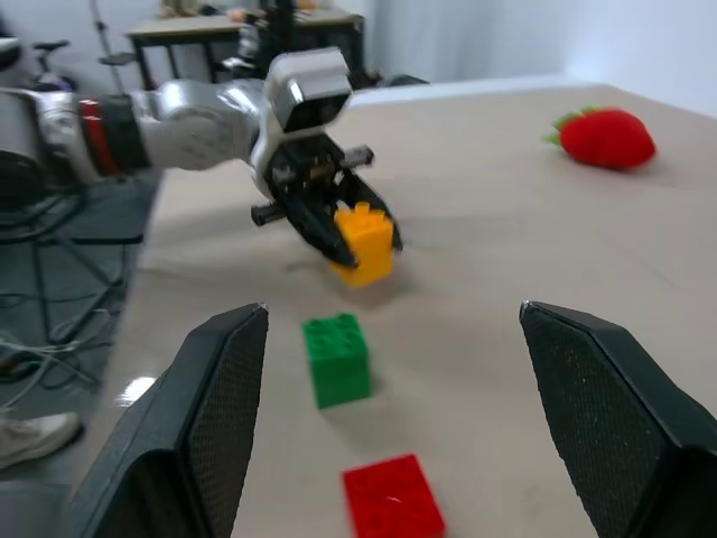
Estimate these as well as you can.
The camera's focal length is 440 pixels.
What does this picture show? It shows a view between two dark gripper fingers of a pale table with coloured toy blocks, a red strawberry-like object and another robot arm.
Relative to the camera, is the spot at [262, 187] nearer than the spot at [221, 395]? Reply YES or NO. NO
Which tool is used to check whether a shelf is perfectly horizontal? A spirit level is used to check that a shelf is horizontal.
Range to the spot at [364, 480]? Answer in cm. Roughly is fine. Approx. 16 cm
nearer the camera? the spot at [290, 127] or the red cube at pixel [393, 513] The red cube at pixel [393, 513]
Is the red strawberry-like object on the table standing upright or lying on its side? Lying on its side
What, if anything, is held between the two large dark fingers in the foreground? Nothing
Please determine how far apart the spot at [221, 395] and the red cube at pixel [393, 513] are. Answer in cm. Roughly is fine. Approx. 11 cm
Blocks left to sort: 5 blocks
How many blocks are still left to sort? There are 5 blocks left to sort.
